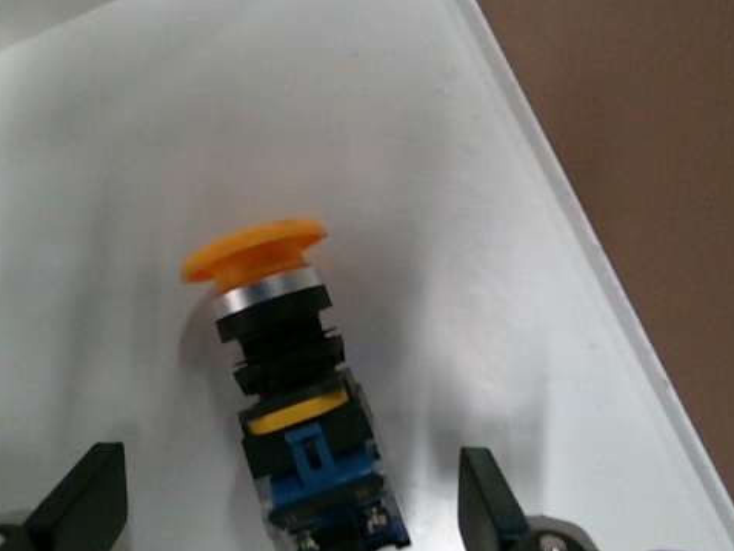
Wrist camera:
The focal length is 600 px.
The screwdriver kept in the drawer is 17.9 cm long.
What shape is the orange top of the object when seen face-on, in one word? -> Round
I want to know how far the spot at pixel 110,36 is from the camera. (Unit: cm) -> 17.5 cm
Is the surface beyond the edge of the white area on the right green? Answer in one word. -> No
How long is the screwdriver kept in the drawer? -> 17.9 cm long
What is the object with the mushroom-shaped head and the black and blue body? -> It is a push-button switch.
The spot at pixel 413,323 and the button near 288,399: which is further from the camera? -> the spot at pixel 413,323
